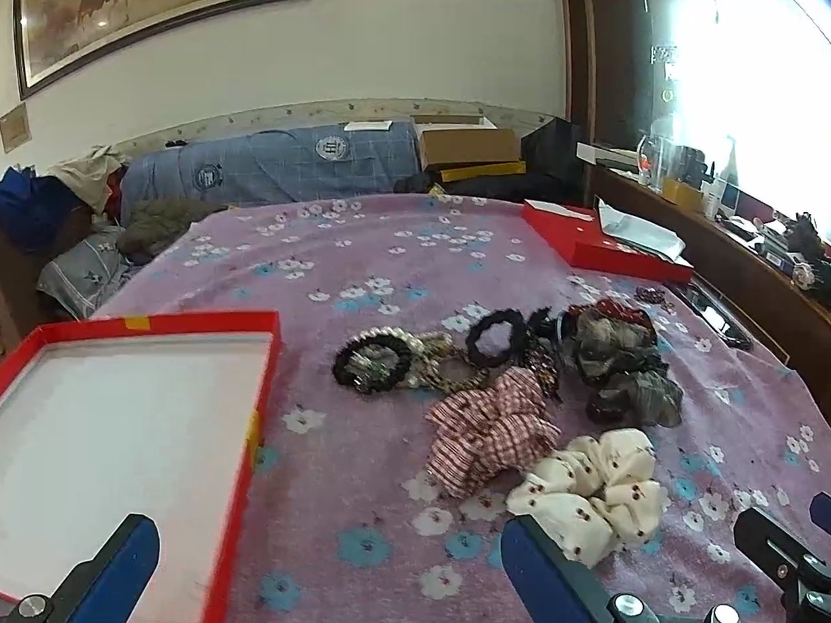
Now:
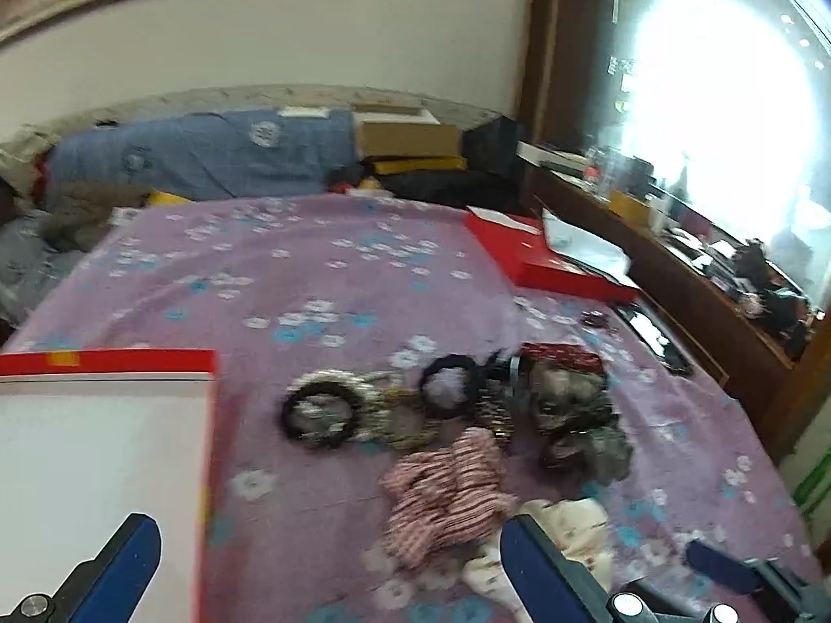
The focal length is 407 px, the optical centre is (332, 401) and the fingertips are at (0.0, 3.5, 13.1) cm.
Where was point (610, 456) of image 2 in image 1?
[655, 393]
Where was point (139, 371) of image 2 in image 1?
[205, 332]
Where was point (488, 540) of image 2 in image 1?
[530, 468]
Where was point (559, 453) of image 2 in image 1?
[605, 395]
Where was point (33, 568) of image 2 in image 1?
[80, 502]
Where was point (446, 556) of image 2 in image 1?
[490, 488]
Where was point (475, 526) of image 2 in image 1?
[518, 451]
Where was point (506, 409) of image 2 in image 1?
[551, 358]
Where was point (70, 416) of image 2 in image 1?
[137, 369]
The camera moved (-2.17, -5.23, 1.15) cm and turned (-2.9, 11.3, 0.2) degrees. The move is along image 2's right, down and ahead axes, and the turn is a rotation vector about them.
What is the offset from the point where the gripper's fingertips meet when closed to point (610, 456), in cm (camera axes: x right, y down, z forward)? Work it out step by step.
In image 1: (655, 393)
Lens distortion: too large to triangulate
Estimated depth ≈ 22.4 cm
Right of the camera ≈ 18.6 cm
Down from the camera ≈ 3.7 cm
Offset = (right, down, depth) − fingertips = (18.6, 3.7, 22.4) − (0.0, 3.5, 13.1) = (18.6, 0.2, 9.3) cm
Would closing now pinch that exact spot? no
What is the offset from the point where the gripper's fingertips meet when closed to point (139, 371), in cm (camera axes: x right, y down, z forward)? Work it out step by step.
In image 1: (205, 332)
Lens distortion: small
With the camera's turn undone = (205, 332) rotated by (2.9, -11.3, -0.2) degrees = (108, 304)
Shift in y = 304 − 371 = -67 px
Pixels from centre = 304 − 401 = -97 px
Depth = (focal length × move down − pixels from centre × move ahead) / shift = (407 × (-5.23) − (-97) × 1.15) / (-67) = (-2128.61 − (-111.55)) / (-67) = -2017.06 / (-67) = 30.1 cm
Right of the camera ≈ -15.5 cm
Down from the camera ≈ -2.4 cm
Offset = (right, down, depth) − fingertips = (-15.5, -2.4, 30.1) − (0.0, 3.5, 13.1) = (-15.5, -5.9, 17.0) cm
Would closing now pinch that exact spot? no
